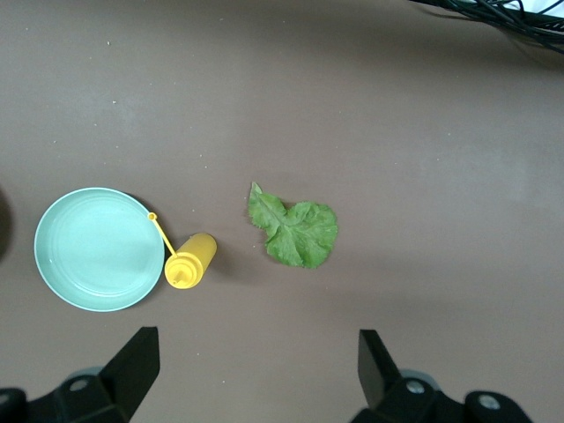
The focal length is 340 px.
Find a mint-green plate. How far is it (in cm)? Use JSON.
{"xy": [99, 246], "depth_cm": 54.9}
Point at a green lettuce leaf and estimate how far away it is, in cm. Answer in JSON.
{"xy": [302, 231], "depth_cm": 56.3}
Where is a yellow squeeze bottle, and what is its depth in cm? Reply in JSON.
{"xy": [187, 264], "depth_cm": 41.2}
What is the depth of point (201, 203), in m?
0.556
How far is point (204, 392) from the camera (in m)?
0.594
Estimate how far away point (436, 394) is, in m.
0.103
